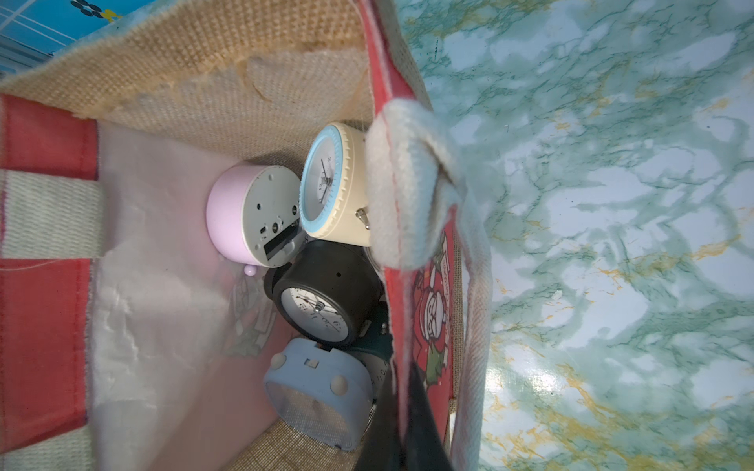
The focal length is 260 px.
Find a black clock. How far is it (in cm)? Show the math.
Location: (323, 290)
Edge pixels: (301, 252), (358, 333)
Apparent span = √((358 − 301)² + (333 − 252)²) = 99 px
Actual span ≈ 8.3 cm
Distance from the camera = focal length × actual span / apparent span = 260 × 8.3 / 99 = 21.8 cm
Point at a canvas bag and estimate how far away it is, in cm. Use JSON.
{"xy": [234, 77], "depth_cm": 11.1}
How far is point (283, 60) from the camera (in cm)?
10.2
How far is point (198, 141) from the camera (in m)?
0.18
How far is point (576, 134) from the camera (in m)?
0.26
